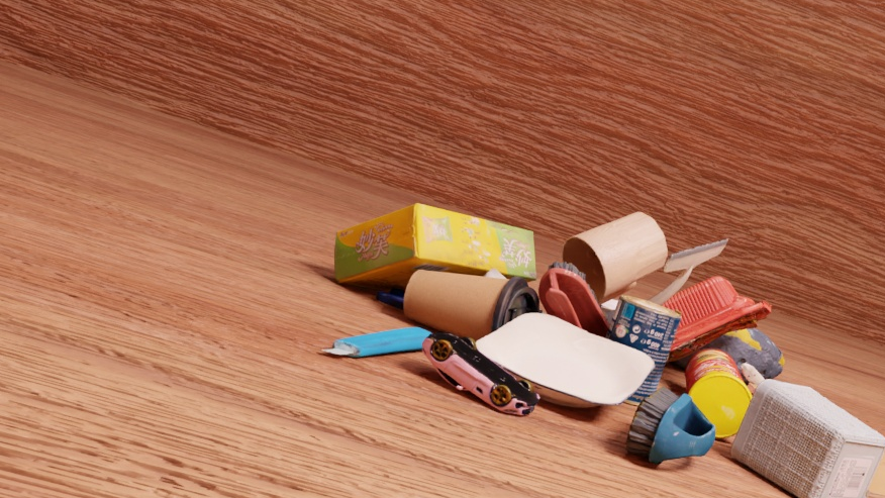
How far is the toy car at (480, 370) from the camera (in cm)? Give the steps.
Opposite edges: (428, 335), (529, 414)
True span parallel to the image plane ≈ 11.8 cm
Span in pixels = sqrt((529 - 428)^2 + (414 - 335)^2) = 128 px
Focal length ≈ 930 px
Distance from the camera = focal length * true span / span in pixels = 930 * 11.8 / 128 = 85.7 cm
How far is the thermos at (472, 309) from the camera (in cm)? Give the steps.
Opposite edges: (404, 300), (540, 311)
True span parallel to the image plane ≈ 15.5 cm
Span in pixels = sqrt((540 - 404)^2 + (311 - 300)^2) = 136 px
Distance from the camera = focal length * true span / span in pixels = 930 * 15.5 / 136 = 106.0 cm
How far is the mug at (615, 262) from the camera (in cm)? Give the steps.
Opposite edges: (585, 277), (660, 227)
True span parallel to the image plane ≈ 11.2 cm
Span in pixels = sqrt((660 - 585)^2 + (277 - 227)^2) = 90 px
Distance from the camera = focal length * true span / span in pixels = 930 * 11.2 / 90 = 115.7 cm
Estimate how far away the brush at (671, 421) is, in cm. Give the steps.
Opposite edges: (628, 433), (715, 432)
True span parallel to the image plane ≈ 8.1 cm
Span in pixels = sqrt((715 - 628)^2 + (433 - 432)^2) = 87 px
Distance from the camera = focal length * true span / span in pixels = 930 * 8.1 / 87 = 86.6 cm
